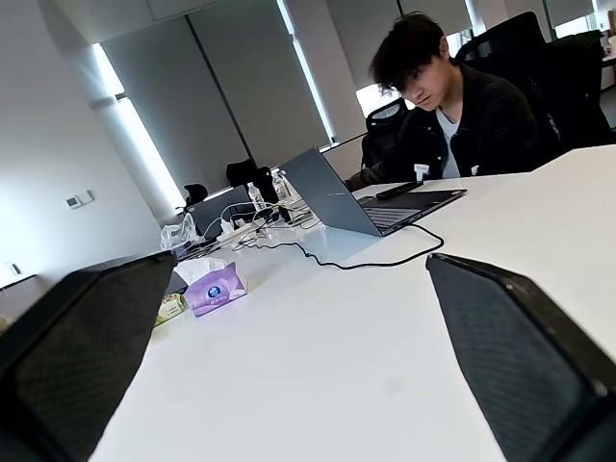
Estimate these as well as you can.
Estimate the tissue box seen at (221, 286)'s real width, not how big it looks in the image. ~7.9 centimeters
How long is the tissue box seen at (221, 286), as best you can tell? ~12.9 centimeters
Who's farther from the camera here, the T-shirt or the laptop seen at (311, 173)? the T-shirt
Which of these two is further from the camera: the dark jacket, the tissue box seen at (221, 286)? the dark jacket
